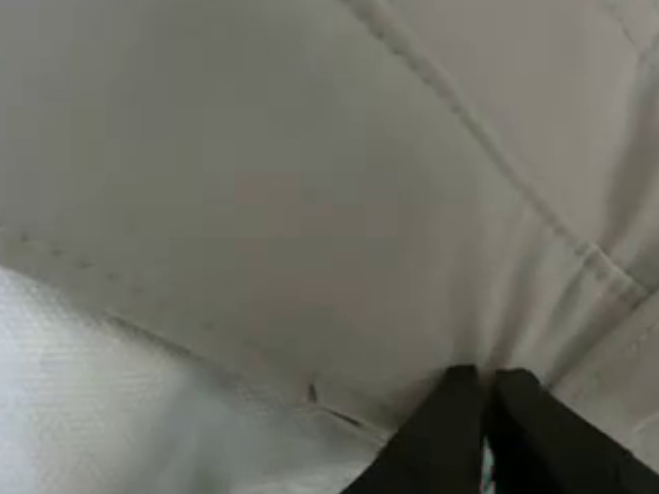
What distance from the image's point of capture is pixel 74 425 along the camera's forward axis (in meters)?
0.10

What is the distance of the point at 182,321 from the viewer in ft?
0.34

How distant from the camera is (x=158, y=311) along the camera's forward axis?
0.10 m

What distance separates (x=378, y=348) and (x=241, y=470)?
0.096 feet

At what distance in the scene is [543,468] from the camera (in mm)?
68

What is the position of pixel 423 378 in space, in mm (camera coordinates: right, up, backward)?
(16, -22, -109)

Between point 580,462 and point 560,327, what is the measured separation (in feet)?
0.15

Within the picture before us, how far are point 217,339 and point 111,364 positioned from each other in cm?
1.6

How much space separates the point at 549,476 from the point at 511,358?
0.147 ft

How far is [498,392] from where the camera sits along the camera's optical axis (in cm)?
9.1

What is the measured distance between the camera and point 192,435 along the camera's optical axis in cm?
10.4

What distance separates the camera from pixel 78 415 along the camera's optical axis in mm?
101

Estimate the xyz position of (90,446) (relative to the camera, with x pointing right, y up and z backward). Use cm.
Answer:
(-3.6, -3.0, -10.2)

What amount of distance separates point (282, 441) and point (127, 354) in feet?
0.09

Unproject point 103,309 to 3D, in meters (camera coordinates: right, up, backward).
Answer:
(-0.033, -0.009, -0.101)

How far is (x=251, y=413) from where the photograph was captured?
0.10 m

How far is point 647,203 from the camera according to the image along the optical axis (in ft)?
0.36
